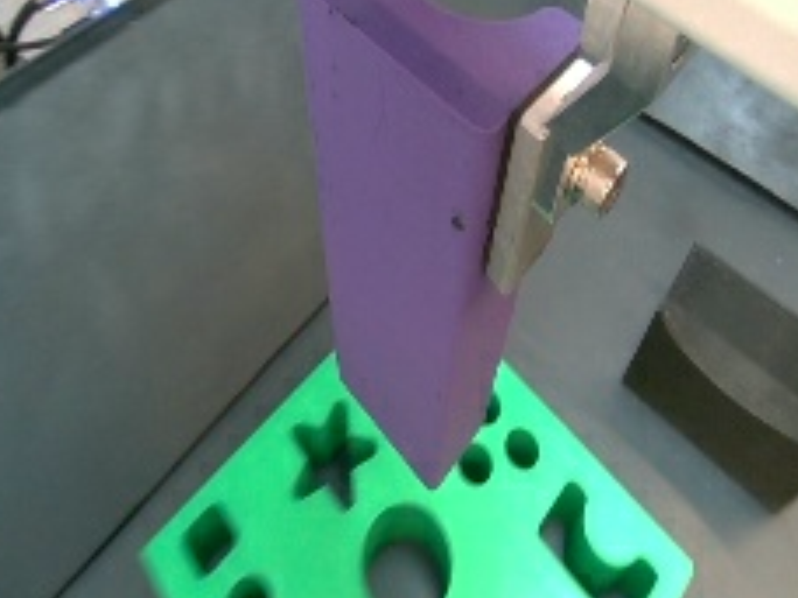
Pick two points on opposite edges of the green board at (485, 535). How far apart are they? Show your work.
Physical size ≈ 30.0 cm
Opposite edges: (159, 535), (663, 535)
Apparent size = 663 − 159 = 504 px
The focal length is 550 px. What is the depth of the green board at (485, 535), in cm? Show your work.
Distance = focal length × physical size ÷ apparent size = 550 × 30.0 ÷ 504 = 32.7 cm
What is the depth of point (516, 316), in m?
0.455
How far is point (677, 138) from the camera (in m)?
0.551
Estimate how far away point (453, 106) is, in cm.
11.1
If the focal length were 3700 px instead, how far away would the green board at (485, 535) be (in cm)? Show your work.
Distance = focal length × physical size ÷ apparent size = 3700 × 30.0 ÷ 504 = 220.2 cm
